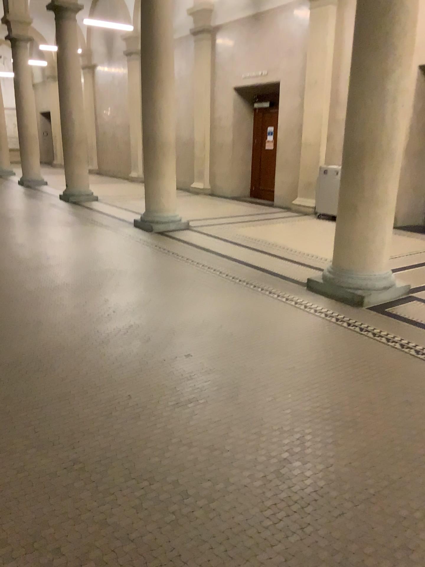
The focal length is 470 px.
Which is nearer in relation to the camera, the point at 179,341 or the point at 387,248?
the point at 179,341

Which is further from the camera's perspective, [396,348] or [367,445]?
[396,348]

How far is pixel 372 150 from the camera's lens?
4234 millimetres

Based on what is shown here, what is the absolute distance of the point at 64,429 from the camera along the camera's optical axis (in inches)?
95.9

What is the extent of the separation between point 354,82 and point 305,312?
2.06 m

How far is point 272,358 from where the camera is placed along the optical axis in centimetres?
328

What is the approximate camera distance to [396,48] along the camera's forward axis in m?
3.98

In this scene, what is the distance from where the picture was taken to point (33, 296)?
14.3 feet

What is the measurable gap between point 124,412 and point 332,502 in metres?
1.19

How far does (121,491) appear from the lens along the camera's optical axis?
79.6 inches

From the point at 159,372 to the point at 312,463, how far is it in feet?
3.89

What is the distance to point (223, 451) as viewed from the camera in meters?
2.30

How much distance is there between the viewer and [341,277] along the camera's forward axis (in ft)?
14.8

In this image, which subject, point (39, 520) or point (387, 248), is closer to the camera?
point (39, 520)

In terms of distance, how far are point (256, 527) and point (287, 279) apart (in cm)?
334

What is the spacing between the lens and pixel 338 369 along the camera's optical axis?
3.13 metres

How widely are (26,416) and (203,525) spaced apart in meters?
1.21

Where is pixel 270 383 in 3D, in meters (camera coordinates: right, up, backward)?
(0.37, -0.66, -2.95)

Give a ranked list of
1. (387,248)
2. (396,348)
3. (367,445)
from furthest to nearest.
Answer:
1. (387,248)
2. (396,348)
3. (367,445)

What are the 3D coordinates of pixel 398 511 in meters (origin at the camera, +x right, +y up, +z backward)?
(0.77, -0.97, -1.94)

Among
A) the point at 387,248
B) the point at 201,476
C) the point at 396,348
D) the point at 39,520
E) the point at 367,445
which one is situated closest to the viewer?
the point at 39,520

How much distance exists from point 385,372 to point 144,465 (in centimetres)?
174

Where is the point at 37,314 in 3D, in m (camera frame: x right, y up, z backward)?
(-1.46, -0.31, -3.95)
